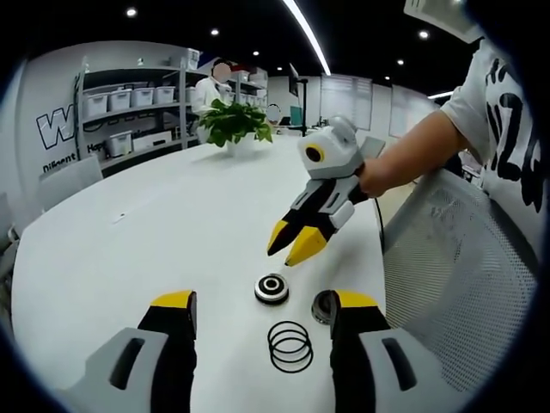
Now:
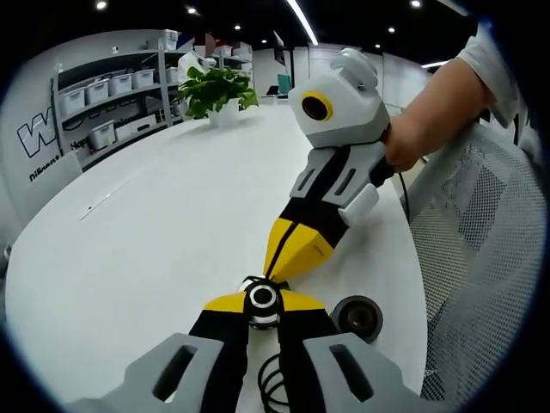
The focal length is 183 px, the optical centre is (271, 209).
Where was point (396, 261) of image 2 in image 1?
[365, 273]
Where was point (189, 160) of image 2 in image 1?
[213, 187]
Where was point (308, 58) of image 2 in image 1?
[320, 88]
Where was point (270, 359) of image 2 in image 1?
[278, 323]
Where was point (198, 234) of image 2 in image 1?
[228, 246]
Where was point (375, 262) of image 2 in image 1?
[349, 273]
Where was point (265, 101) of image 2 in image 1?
[278, 131]
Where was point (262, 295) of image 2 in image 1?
[271, 283]
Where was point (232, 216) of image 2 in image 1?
[252, 236]
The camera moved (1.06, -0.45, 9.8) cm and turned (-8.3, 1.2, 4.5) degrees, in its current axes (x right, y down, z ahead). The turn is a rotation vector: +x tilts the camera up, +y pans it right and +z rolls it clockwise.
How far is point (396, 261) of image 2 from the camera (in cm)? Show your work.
Same point in image 1: (365, 273)
Lens distortion: too large to triangulate
Depth ≈ 15.7 cm
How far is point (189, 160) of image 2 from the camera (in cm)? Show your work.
Same point in image 1: (213, 187)
Lens distortion: too large to triangulate
Depth ≈ 41.0 cm
